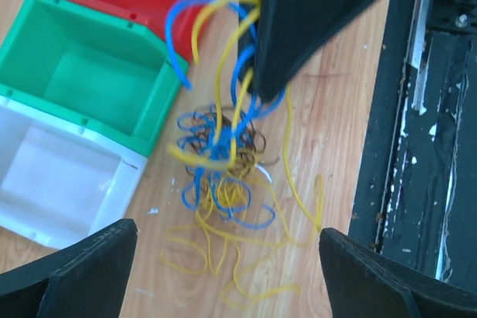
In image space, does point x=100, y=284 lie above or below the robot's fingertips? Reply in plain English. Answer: In the shot, point x=100, y=284 is below the robot's fingertips.
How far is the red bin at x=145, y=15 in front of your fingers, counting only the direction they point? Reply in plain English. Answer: 11.0 inches.
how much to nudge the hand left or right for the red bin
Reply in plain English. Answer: Estimate: 3.6 inches left.
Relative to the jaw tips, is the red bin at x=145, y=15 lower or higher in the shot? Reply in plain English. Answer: In the shot, the red bin at x=145, y=15 appears higher than the jaw tips.
